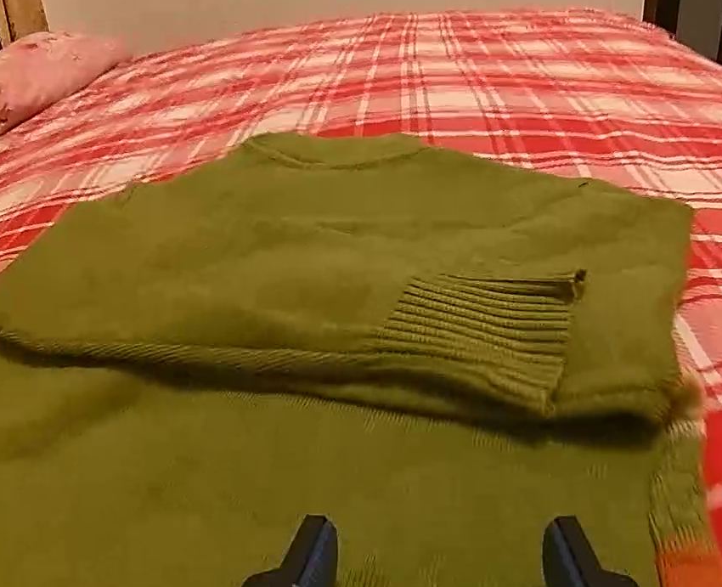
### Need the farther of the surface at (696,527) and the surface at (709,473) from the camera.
the surface at (709,473)

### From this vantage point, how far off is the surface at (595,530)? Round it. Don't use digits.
thirteen centimetres

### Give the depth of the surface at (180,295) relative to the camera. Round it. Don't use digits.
twenty-three centimetres

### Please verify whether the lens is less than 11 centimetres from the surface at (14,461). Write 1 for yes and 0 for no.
0

